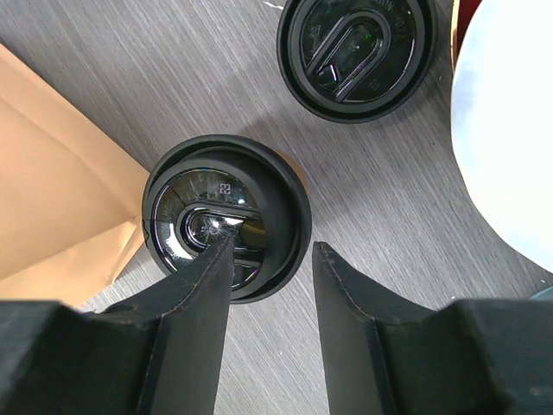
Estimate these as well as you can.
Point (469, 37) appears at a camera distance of 167 mm.
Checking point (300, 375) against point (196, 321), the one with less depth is point (196, 321).
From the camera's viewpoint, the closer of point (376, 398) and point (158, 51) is point (376, 398).
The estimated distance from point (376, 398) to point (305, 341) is 232 mm.
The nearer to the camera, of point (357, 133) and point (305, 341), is point (357, 133).
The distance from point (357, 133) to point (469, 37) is 84 mm.
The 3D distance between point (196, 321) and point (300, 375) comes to 243 mm.
